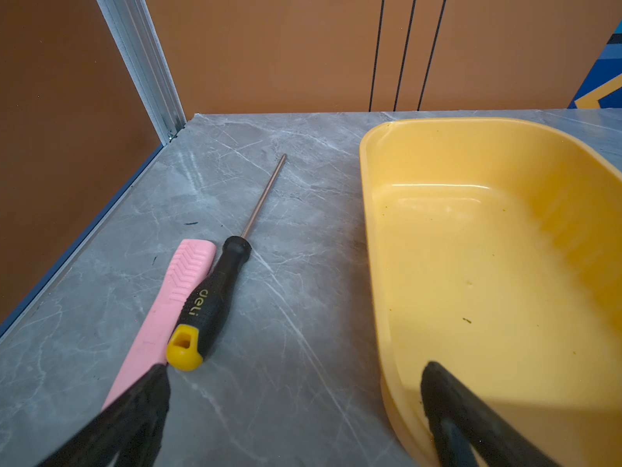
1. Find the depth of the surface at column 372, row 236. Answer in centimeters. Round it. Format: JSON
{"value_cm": 15}
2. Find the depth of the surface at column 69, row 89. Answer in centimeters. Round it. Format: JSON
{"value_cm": 28}
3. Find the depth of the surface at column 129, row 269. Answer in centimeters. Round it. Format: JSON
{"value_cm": 22}
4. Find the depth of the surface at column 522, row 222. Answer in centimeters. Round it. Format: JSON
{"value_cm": 24}
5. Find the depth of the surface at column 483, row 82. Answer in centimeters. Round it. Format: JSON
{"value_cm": 38}
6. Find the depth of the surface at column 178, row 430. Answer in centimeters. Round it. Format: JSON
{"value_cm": 15}
